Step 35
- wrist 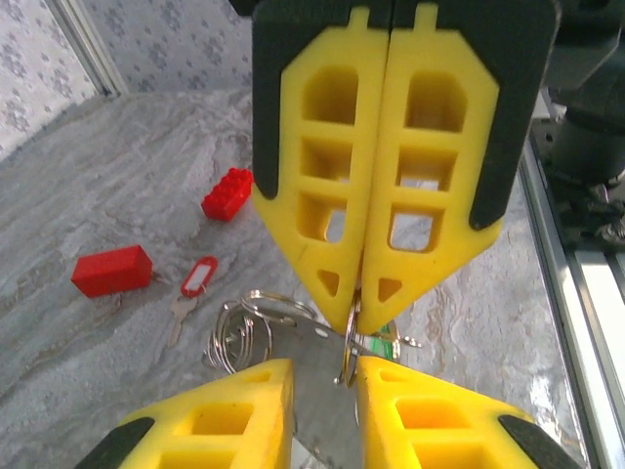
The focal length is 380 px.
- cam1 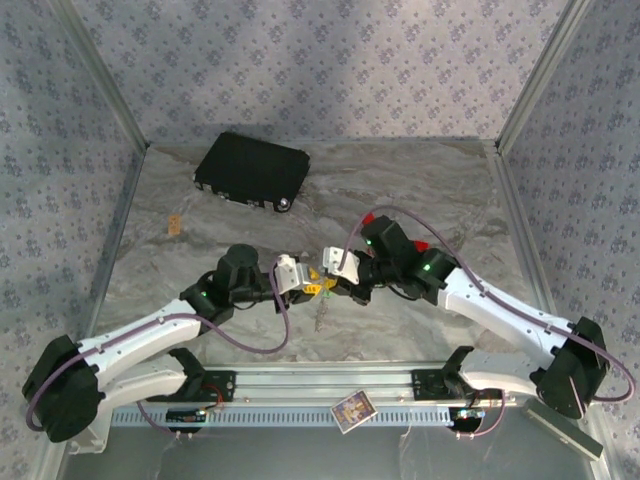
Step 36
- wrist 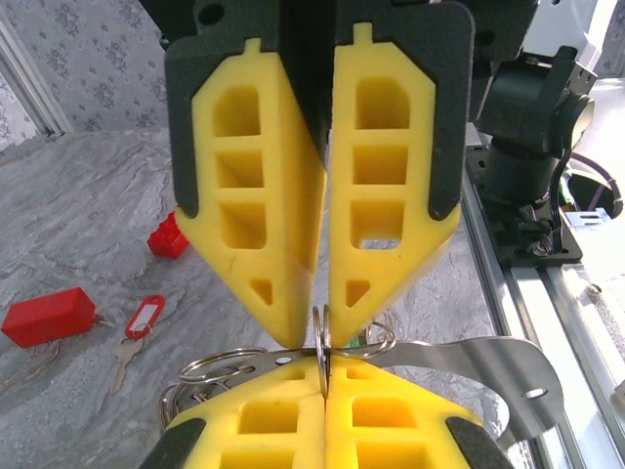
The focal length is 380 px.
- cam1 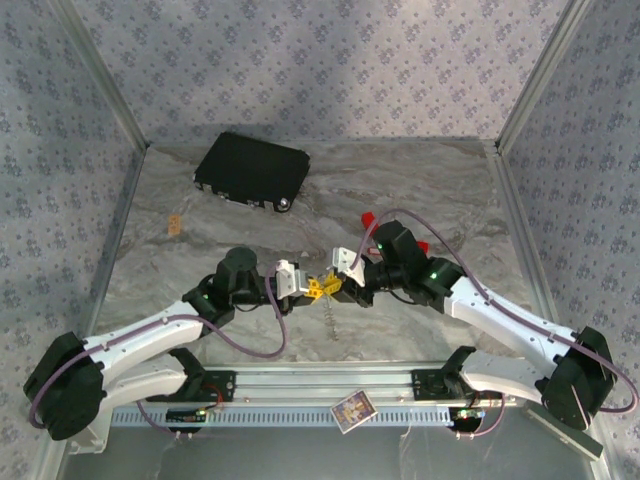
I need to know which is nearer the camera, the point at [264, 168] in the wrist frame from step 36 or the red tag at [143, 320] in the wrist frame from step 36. The point at [264, 168] in the wrist frame from step 36
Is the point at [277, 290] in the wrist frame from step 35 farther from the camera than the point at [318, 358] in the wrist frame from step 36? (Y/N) Y
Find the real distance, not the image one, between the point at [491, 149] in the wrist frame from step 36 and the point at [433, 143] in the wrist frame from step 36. Around 34.0 cm
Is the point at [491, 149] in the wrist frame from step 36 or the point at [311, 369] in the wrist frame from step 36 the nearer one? The point at [311, 369] in the wrist frame from step 36
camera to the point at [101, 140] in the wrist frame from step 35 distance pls Around 58.2 cm
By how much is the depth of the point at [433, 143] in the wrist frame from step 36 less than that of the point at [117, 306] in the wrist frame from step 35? 27.7 cm
